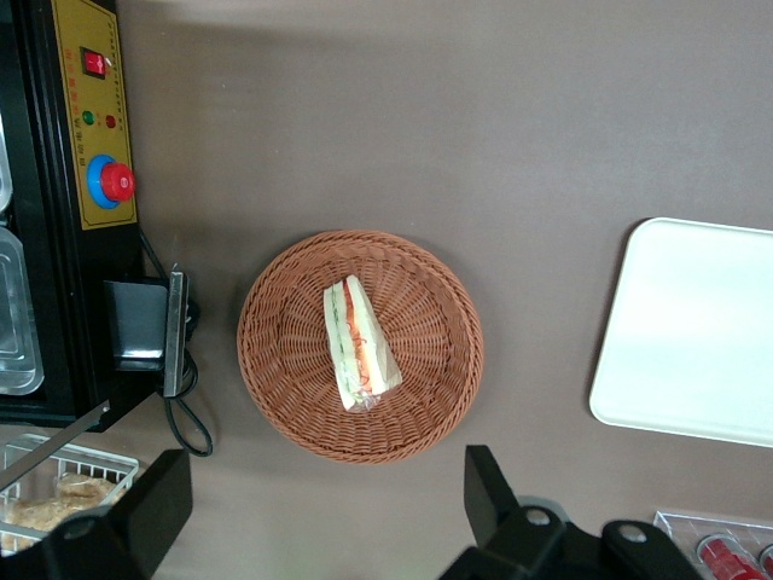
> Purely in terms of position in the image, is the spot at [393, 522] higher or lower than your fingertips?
In the image, the spot at [393, 522] appears lower than the fingertips.
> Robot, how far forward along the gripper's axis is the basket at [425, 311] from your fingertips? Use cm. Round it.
Approx. 41 centimetres.
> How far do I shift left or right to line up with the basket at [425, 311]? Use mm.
Looks like 58 millimetres right.
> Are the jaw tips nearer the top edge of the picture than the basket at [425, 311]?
No.
